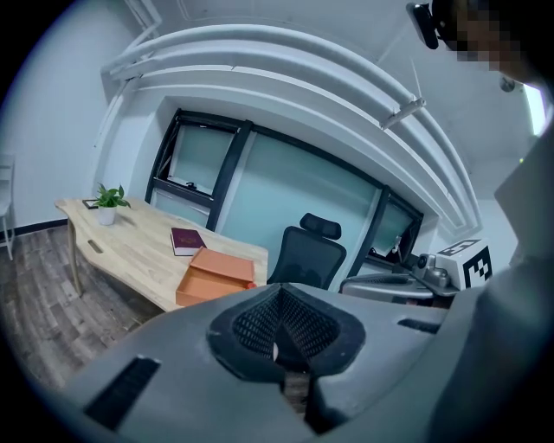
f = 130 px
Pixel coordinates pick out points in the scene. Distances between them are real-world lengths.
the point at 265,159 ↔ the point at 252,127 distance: 14.5 inches
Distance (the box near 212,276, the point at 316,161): 53.2 inches
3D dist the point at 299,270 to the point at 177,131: 78.9 inches
